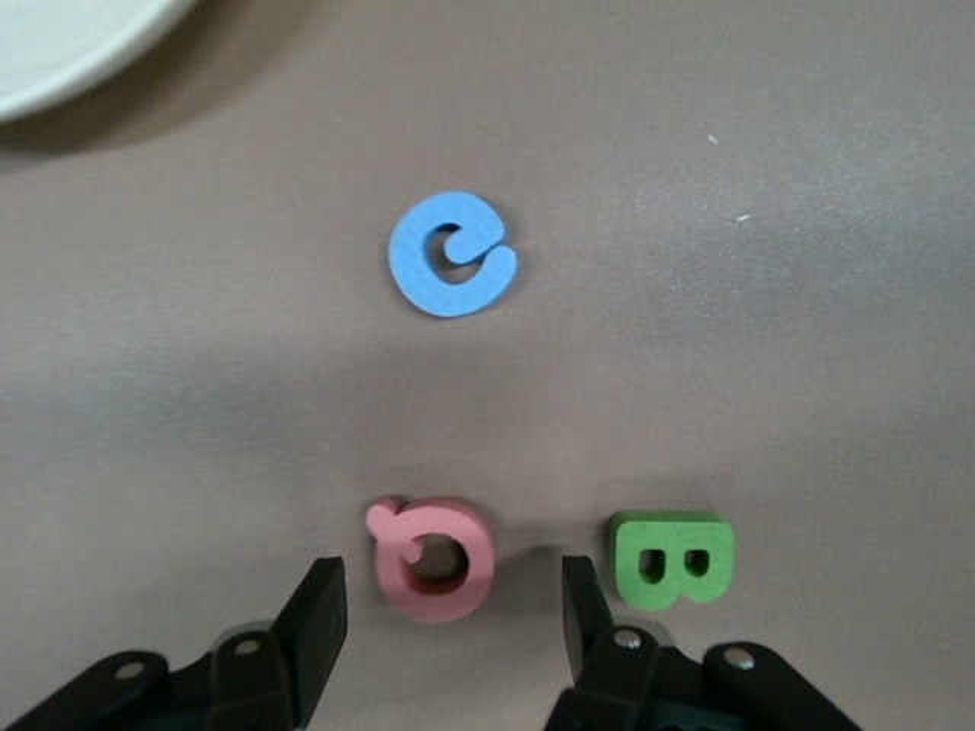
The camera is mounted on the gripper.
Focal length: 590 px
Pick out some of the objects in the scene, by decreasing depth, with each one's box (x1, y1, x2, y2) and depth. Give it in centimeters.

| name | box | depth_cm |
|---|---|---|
| green letter B | [611, 510, 734, 611] | 16.1 |
| pink letter Q | [366, 498, 495, 623] | 15.9 |
| blue letter G | [388, 192, 516, 318] | 15.1 |

